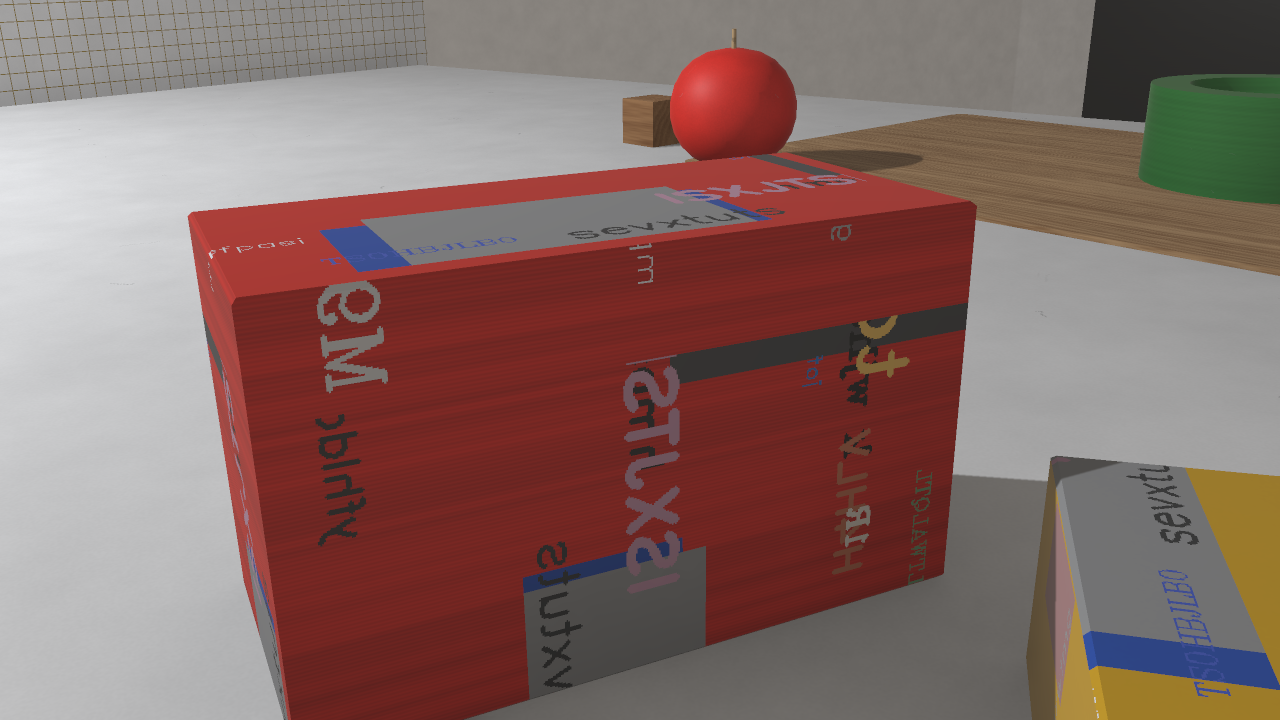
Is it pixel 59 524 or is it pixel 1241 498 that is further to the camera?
pixel 59 524

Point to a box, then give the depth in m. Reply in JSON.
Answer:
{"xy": [577, 419], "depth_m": 0.171}

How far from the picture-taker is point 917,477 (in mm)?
207

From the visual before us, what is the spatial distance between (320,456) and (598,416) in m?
0.042

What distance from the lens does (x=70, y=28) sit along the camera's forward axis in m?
0.985

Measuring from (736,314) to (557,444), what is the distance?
35mm

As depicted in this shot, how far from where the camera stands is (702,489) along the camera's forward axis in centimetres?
18.6

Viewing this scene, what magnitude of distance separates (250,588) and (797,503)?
0.100m

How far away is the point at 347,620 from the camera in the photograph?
16.4cm

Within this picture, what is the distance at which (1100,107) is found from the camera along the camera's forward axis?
218.0cm

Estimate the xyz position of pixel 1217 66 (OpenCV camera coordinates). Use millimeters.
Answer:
(1048, -533, 2028)

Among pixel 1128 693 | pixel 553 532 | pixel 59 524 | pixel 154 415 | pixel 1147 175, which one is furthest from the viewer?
pixel 1147 175

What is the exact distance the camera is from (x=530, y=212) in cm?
19.0

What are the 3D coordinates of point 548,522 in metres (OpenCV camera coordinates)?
(-0.014, 0.025, 0.175)

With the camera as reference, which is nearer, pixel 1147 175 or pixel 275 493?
pixel 275 493

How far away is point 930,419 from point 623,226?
0.227 ft

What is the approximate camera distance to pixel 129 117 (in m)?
0.880

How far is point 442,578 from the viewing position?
16.9 cm
